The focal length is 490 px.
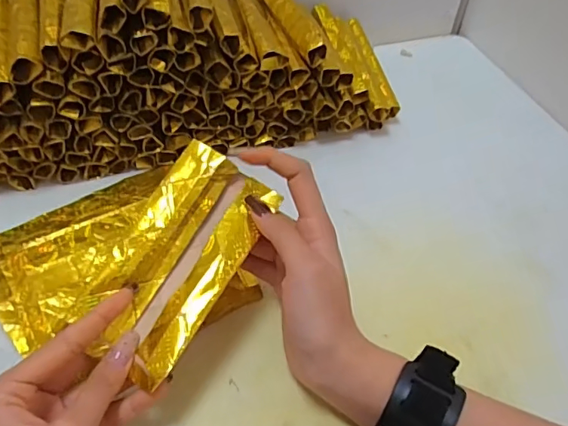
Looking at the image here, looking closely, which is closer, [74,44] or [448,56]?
[74,44]

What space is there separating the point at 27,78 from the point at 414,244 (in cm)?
33.1

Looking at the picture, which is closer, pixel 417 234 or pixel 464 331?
pixel 464 331

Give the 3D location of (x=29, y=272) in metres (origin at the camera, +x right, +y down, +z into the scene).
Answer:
(-0.175, 0.041, 0.335)

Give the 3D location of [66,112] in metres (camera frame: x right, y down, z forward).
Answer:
(-0.168, -0.077, 0.376)

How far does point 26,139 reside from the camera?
378 mm

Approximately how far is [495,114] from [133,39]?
1.324 feet

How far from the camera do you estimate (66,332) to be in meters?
0.264

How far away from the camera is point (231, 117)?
17.21 inches

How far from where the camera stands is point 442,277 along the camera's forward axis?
0.408m

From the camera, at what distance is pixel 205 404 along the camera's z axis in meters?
0.316

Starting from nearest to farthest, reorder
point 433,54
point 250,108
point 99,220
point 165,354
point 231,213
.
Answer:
point 165,354 < point 231,213 < point 99,220 < point 250,108 < point 433,54

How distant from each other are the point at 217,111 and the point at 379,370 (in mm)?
255

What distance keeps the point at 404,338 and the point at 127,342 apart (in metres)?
0.192

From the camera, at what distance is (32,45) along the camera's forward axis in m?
0.354

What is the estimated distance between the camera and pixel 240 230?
31.1cm

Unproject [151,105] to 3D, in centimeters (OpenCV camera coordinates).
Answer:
(-10.7, -8.8, 39.8)

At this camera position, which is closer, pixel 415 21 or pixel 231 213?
pixel 231 213

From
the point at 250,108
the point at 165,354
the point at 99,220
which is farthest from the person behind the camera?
the point at 250,108

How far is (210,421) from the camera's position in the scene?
30.9 centimetres

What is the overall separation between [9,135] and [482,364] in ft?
1.273

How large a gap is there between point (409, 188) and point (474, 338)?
15.9 cm

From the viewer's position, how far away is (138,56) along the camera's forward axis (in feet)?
1.194
